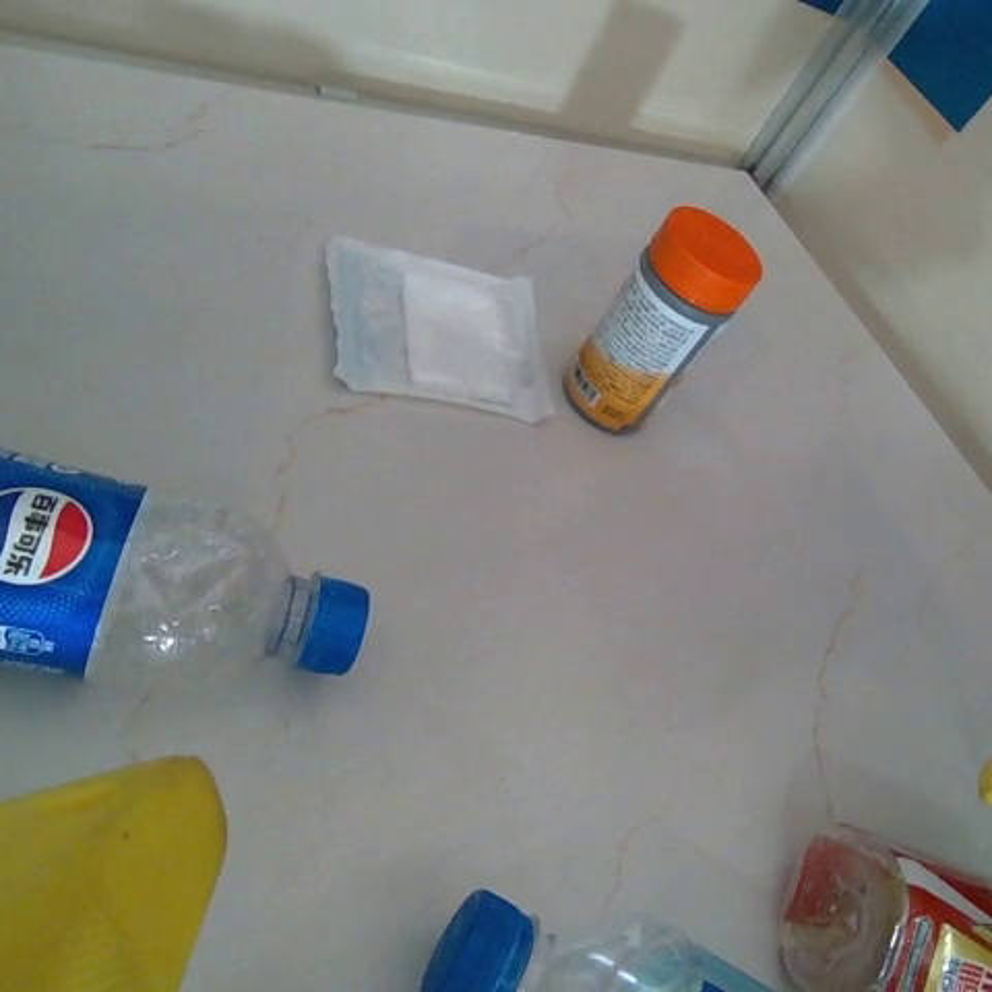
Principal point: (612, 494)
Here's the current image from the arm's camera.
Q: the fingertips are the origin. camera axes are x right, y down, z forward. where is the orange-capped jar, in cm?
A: (2.2, -11.3, 27.4)
